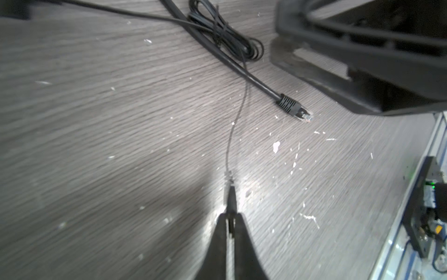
how far is the Ethernet connector at <295, 110> off the gripper centerline, left or right? No need to be exact. -> 7 centimetres right.
Homework: given the wrist camera view, must the robot's hand move up or down to point directly at the Ethernet connector at <295, 110>? -> Up.
Project the fingertip-to-Ethernet connector at <295, 110> vector onto the approach axis: how long is it? No need to be exact. -> About 9 centimetres.
